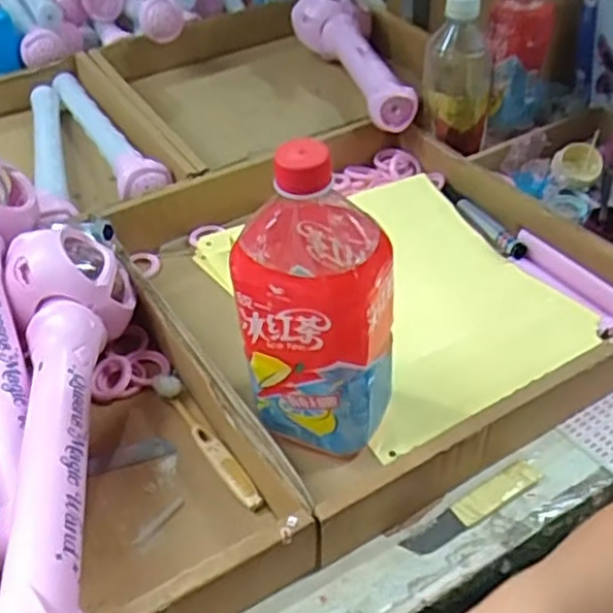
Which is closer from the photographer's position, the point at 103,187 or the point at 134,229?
the point at 134,229

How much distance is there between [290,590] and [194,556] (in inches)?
2.58

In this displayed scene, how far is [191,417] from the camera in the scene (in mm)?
526

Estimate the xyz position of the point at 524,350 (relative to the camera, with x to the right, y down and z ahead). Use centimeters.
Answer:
(17.3, 3.5, 57.4)

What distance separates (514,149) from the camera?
767mm

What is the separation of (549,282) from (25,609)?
482 millimetres

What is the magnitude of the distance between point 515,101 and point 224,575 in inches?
23.05

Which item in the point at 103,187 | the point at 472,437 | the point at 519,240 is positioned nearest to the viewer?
the point at 472,437

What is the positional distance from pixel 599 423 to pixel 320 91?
0.563 metres

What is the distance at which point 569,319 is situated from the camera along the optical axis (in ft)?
1.950

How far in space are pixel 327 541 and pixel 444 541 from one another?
0.251 ft

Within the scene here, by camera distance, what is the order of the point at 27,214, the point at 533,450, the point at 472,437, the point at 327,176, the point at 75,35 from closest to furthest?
the point at 327,176
the point at 472,437
the point at 533,450
the point at 27,214
the point at 75,35

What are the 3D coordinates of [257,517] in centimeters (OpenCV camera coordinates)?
(-3.2, 13.8, 47.0)

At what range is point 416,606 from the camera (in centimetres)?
43.1

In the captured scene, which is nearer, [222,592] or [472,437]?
[222,592]

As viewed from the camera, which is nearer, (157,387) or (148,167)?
(157,387)

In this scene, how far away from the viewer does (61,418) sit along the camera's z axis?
431mm

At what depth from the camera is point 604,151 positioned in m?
0.780

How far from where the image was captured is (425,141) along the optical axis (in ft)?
2.472

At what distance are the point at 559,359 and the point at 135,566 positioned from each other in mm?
350

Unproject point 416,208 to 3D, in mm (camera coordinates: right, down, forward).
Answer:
(104, -93, 690)

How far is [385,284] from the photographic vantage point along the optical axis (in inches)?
16.77

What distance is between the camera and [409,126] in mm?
755
